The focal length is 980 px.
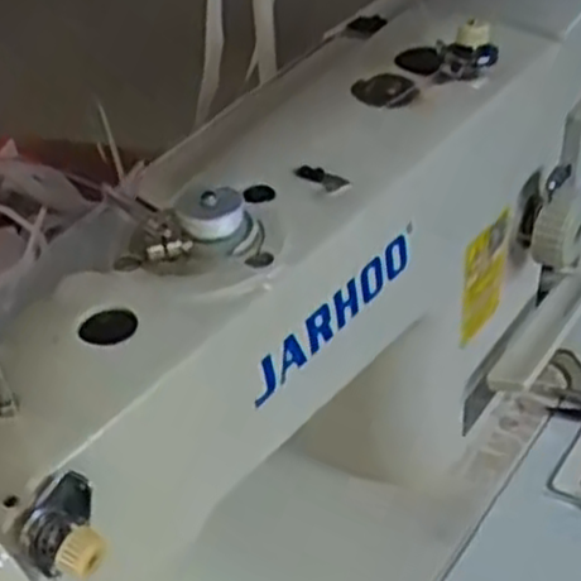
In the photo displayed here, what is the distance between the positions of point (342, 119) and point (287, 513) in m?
0.219

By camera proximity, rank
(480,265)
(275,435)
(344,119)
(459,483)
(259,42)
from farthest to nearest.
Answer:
1. (259,42)
2. (459,483)
3. (480,265)
4. (344,119)
5. (275,435)

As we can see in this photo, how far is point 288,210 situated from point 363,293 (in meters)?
0.047

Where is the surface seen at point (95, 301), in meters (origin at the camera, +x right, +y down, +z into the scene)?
(-0.072, 0.004, 0.359)

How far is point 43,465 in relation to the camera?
295 millimetres

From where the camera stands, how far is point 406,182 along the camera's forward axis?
44.9 centimetres

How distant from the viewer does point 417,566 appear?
1.775 feet

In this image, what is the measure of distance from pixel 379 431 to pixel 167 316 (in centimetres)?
24.1

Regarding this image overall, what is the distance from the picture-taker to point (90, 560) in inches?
10.77

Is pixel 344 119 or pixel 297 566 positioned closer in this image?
pixel 344 119

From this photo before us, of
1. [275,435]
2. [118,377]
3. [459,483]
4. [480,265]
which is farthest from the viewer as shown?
[459,483]

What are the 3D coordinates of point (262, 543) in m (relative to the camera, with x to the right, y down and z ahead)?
(-0.016, 0.141, 0.538)

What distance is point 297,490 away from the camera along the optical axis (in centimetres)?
53.9

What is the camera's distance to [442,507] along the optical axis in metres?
0.545

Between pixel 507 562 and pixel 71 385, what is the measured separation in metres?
0.301

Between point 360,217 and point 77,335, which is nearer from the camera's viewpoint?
point 77,335

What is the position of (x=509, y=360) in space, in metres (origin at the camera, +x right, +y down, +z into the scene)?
(0.119, 0.038, 0.538)

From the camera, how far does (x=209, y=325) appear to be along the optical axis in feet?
1.132

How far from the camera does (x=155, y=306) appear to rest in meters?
0.353

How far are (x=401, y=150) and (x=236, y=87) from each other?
480mm

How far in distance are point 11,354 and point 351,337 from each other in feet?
0.468

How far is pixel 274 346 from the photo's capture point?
0.371 m

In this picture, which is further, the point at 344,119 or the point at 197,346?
the point at 344,119
